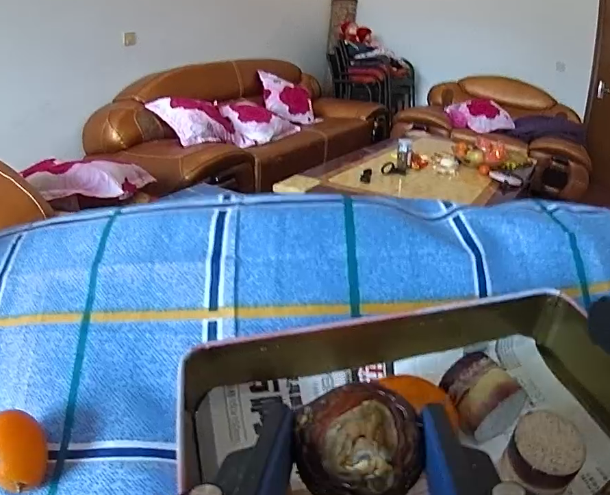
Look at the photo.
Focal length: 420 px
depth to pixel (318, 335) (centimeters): 18.2
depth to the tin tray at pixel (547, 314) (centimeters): 20.6
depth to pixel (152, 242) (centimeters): 24.6
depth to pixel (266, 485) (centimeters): 7.8
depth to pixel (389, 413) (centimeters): 10.2
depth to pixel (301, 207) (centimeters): 26.3
